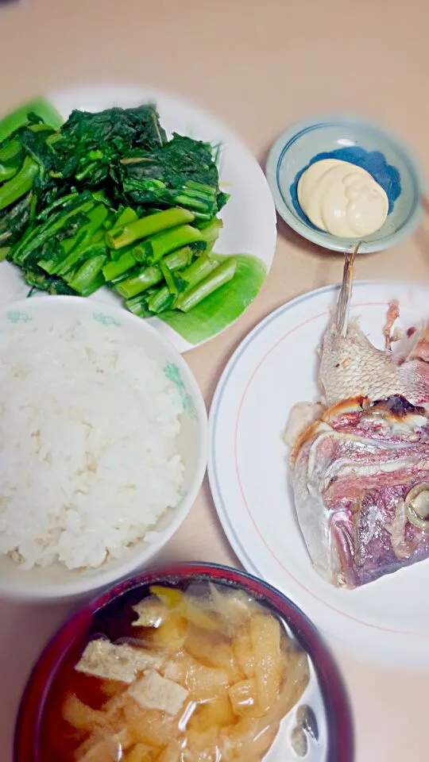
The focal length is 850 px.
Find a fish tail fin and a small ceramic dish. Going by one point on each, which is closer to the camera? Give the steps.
Fish tail fin: pixel (345, 293), depth: about 46.7 cm
Small ceramic dish: pixel (358, 153), depth: about 53.1 cm
Compare the depths: 46.7 < 53.1
Closer to the camera: fish tail fin
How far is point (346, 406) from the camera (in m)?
0.45
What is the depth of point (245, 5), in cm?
59.9
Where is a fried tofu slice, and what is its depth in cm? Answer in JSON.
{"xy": [116, 660], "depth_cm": 38.1}
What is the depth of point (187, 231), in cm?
47.6
